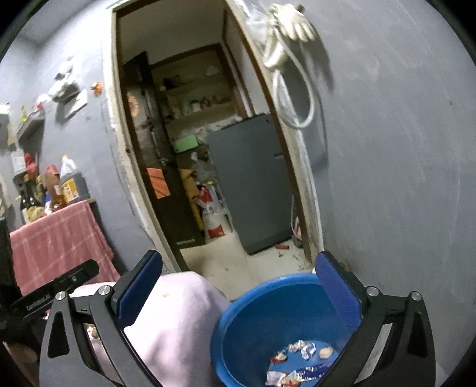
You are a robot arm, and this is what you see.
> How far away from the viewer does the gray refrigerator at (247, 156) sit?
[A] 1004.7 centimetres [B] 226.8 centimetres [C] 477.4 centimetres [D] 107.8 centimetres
D
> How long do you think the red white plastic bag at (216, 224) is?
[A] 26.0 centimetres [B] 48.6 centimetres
B
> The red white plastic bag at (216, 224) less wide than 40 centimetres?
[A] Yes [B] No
A
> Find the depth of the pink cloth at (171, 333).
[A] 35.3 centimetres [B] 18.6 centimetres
B
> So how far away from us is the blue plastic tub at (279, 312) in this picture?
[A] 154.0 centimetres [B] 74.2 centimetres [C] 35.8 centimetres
C
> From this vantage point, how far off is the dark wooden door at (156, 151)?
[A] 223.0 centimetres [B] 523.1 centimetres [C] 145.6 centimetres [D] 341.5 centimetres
C
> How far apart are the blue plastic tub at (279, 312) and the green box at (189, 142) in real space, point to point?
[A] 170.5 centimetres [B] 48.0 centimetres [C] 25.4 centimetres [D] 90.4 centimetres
A
